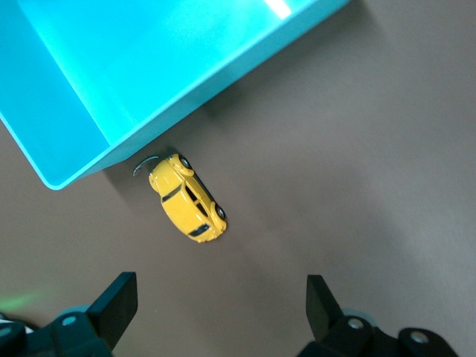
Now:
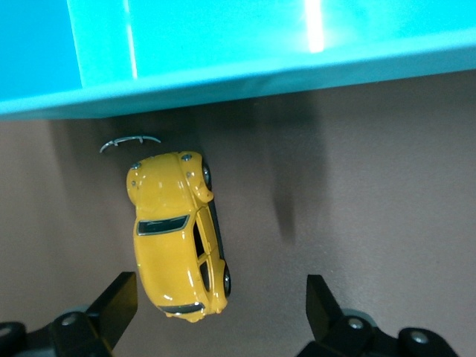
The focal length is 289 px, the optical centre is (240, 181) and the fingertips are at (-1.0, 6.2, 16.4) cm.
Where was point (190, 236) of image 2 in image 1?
[185, 192]
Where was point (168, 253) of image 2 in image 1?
[178, 204]
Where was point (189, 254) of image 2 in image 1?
[188, 201]
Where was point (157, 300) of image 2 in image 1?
[185, 231]
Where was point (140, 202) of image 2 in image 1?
[159, 188]
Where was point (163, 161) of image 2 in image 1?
[161, 165]
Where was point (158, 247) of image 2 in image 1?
[173, 203]
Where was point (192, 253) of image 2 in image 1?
[189, 200]
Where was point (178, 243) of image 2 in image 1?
[181, 197]
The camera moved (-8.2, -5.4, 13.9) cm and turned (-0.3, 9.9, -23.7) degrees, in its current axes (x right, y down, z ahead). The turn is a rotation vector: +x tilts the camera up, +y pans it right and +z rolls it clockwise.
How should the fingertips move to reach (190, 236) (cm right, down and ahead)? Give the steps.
Same point in image 1: (185, 192)
Lens distortion: small
Without the rotation = (185, 192) rotated by (0.3, -9.9, 23.7) degrees = (133, 156)
Disparity in y = 156 - 236 = -80 px
Pixels from centre = 156 - 181 = -25 px
Depth = (focal length * move down - pixels from centre * move ahead) / disparity = (289 * (-5.4) - (-25) * 13.9) / (-80) = (-1560.6 - (-347.5)) / (-80) = -1213.1 / (-80) = 15.2 cm
Right of the camera = (x - centre x) * depth / focal length = (190 - 240) * 15.2 / 289 = -2.6 cm
Down from the camera = (y - centre y) * depth / focal length = (236 - 181) * 15.2 / 289 = 2.9 cm
From the fingertips = (right, down, depth) - fingertips = (-2.6, 2.9, 15.2) - (-1.0, 6.2, 16.4) = (-1.6, -3.3, -1.2) cm
Is that point where the fingertips would close? no
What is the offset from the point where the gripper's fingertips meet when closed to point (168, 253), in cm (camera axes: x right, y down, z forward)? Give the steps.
Same point in image 1: (178, 204)
Lens distortion: small
Without the rotation = (178, 204) rotated by (0.3, -9.9, 23.7) degrees = (121, 165)
Disparity in y = 165 - 253 = -88 px
Pixels from centre = 165 - 181 = -16 px
Depth = (focal length * move down - pixels from centre * move ahead) / disparity = (289 * (-5.4) - (-16) * 13.9) / (-88) = (-1560.6 - (-222.4)) / (-88) = -1338.2 / (-88) = 15.2 cm
Right of the camera = (x - centre x) * depth / focal length = (168 - 240) * 15.2 / 289 = -3.8 cm
Down from the camera = (y - centre y) * depth / focal length = (253 - 181) * 15.2 / 289 = 3.8 cm
From the fingertips = (right, down, depth) - fingertips = (-3.8, 3.8, 15.2) - (-1.0, 6.2, 16.4) = (-2.8, -2.4, -1.2) cm
Is that point where the fingertips would close? no
